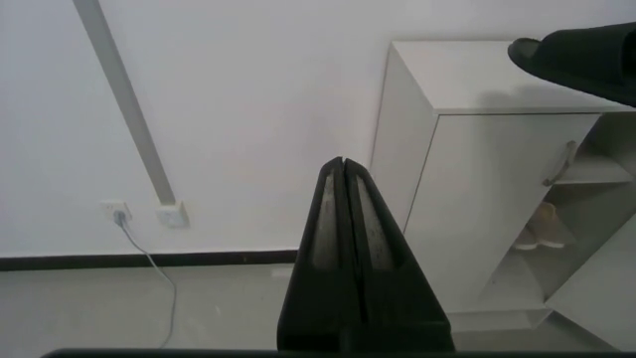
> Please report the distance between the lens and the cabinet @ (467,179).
50.7 centimeters
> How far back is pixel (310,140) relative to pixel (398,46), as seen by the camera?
16.8 centimeters
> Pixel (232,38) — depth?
61.3 centimeters
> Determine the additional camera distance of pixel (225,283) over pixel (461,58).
47.7 centimeters
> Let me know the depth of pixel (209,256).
104.6 centimeters
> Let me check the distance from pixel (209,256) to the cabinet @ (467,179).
82.3 centimeters
